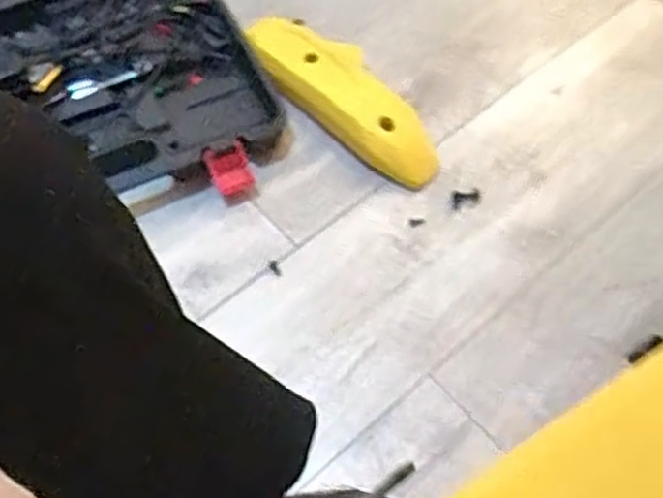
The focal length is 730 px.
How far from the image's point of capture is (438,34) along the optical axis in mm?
1011

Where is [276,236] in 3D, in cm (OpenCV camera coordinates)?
(-6.1, -1.3, 80.9)

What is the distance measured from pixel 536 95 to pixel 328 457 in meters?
0.498

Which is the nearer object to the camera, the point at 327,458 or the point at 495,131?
the point at 327,458

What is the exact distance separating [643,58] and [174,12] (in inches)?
22.83

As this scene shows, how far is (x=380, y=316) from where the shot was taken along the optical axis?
2.489 feet

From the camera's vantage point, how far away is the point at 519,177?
2.745 ft

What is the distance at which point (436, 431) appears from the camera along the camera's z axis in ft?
2.306

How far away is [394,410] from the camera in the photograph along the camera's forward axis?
717 millimetres

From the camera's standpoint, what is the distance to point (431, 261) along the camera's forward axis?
0.794 m

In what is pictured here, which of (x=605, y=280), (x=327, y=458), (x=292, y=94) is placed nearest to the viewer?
(x=327, y=458)

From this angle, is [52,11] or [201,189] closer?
[201,189]

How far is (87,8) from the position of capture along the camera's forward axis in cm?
92.2

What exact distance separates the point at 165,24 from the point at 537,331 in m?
0.574

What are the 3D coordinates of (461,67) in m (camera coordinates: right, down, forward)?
(0.164, -0.229, 0.917)

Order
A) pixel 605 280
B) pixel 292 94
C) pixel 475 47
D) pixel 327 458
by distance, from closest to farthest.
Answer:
pixel 327 458 → pixel 605 280 → pixel 292 94 → pixel 475 47

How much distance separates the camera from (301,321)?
75.7 centimetres

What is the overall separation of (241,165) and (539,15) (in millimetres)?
487

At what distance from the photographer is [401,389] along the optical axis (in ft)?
2.389

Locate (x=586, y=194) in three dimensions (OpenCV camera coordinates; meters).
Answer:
(0.293, -0.063, 0.829)

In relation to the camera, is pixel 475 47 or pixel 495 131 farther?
pixel 475 47

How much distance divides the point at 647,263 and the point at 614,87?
9.27 inches
